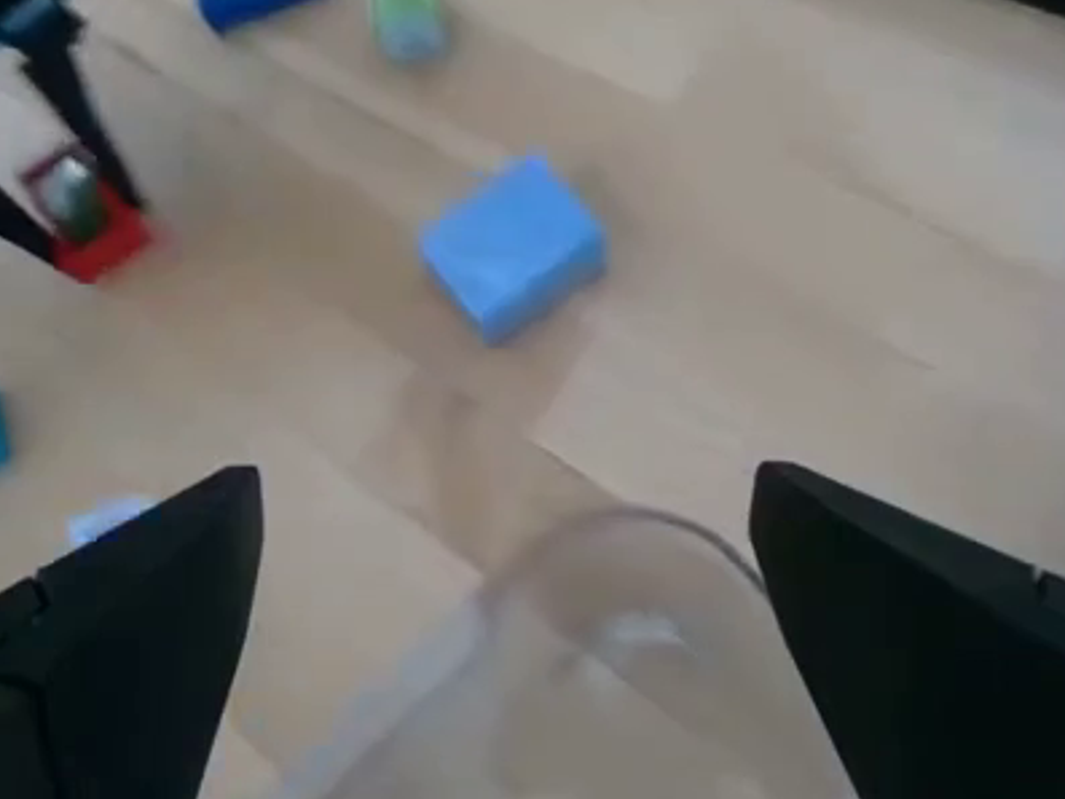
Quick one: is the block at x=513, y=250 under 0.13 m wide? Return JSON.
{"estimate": true}

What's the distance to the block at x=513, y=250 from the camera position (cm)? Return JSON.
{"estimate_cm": 30.7}

